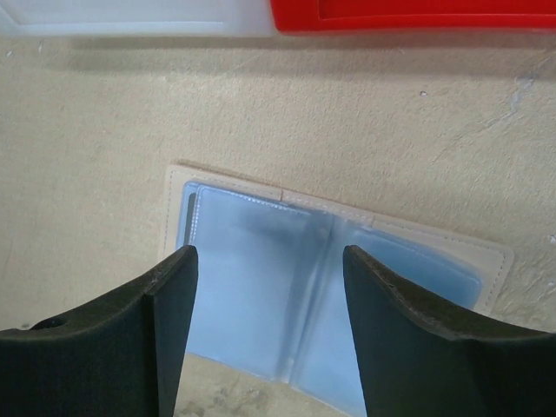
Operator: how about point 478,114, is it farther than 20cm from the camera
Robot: nope
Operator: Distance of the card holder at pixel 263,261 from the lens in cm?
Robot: 18.7cm
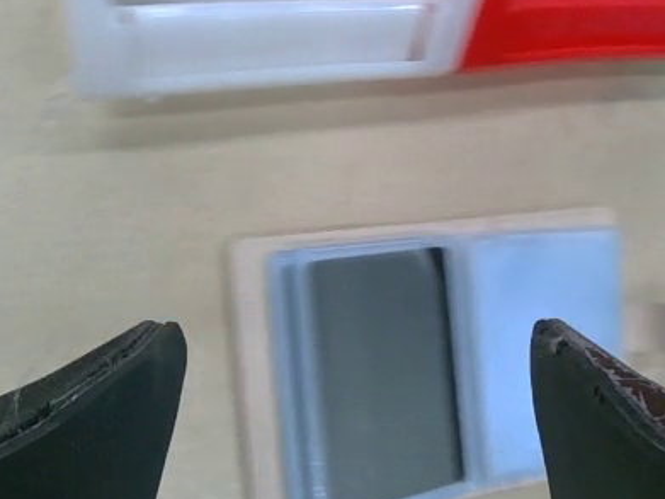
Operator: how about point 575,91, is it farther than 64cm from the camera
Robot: nope
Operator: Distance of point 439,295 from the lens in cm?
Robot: 26.5cm
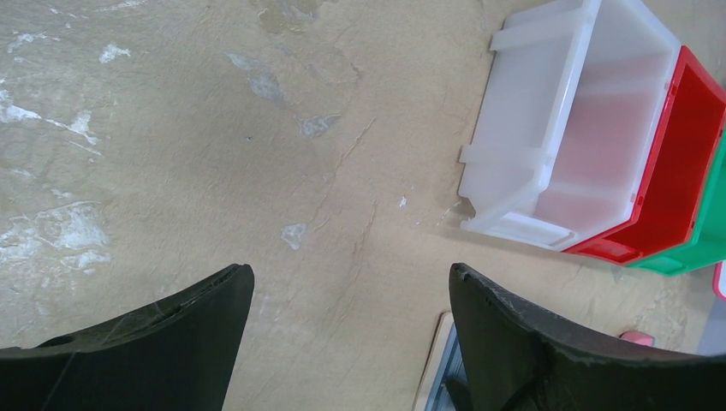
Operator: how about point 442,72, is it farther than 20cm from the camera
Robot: yep
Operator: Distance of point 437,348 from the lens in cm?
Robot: 31.6cm
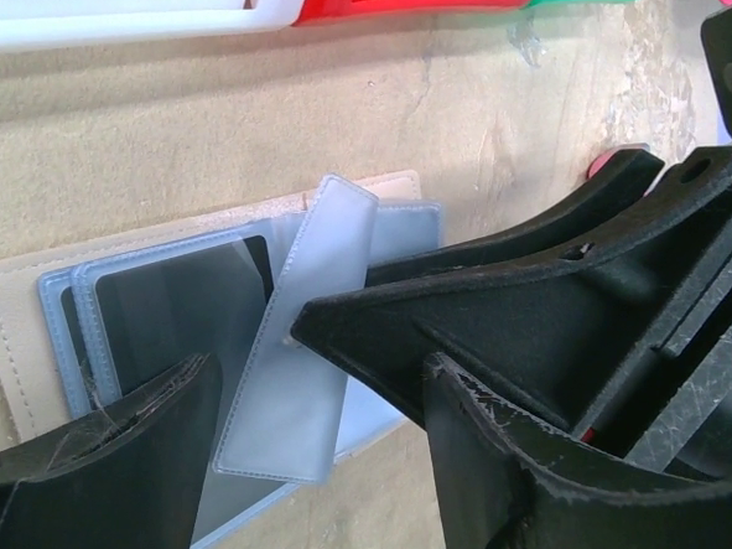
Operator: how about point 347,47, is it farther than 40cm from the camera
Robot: nope
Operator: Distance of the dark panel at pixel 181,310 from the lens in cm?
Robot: 15.6cm
